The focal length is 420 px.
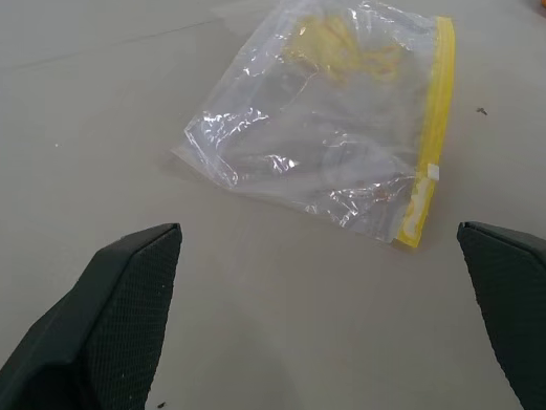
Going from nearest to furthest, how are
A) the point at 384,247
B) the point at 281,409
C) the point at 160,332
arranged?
the point at 160,332
the point at 281,409
the point at 384,247

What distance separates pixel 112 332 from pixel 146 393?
20 millimetres

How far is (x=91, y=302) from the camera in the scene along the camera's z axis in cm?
6.4

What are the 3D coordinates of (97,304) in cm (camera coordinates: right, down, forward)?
(-2.7, 1.5, 6.4)

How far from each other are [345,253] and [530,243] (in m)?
0.112

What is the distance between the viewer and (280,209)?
7.96 inches

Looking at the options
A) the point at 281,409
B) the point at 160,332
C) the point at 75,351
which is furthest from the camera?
the point at 281,409

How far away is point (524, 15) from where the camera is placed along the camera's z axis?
0.410m

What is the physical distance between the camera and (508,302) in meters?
0.081

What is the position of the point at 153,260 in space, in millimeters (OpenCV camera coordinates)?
(-24, 11, 84)

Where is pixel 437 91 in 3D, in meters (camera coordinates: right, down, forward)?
(0.095, -0.065, 0.235)

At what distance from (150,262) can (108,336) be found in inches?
0.82

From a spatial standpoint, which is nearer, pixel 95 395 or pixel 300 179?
pixel 95 395

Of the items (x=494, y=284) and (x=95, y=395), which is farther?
(x=494, y=284)

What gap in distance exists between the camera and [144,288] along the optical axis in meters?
0.078

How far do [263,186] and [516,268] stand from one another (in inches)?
5.67

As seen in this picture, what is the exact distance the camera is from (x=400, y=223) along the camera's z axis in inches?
7.87

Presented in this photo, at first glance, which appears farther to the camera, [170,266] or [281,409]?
[281,409]

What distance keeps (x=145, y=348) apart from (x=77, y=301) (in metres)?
0.018

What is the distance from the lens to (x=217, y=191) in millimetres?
208

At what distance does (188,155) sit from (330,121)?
8.4cm

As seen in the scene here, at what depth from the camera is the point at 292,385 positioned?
0.130 metres

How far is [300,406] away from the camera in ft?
0.415
